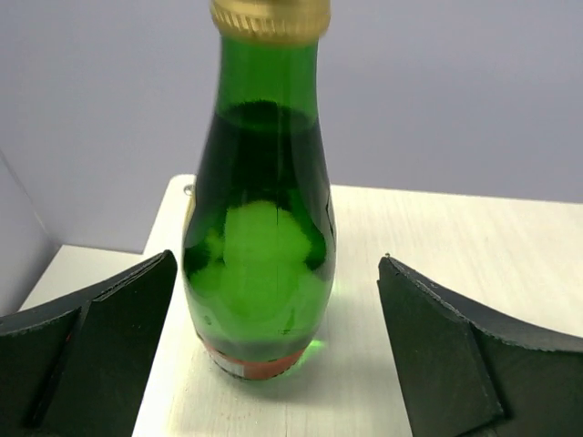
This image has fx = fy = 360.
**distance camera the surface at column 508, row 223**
about 11.7 inches

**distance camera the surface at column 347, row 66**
about 15.0 inches

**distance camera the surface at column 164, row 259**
about 5.4 inches

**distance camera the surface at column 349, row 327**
about 8.7 inches

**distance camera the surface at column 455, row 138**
about 17.1 inches

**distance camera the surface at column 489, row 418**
about 2.7 inches

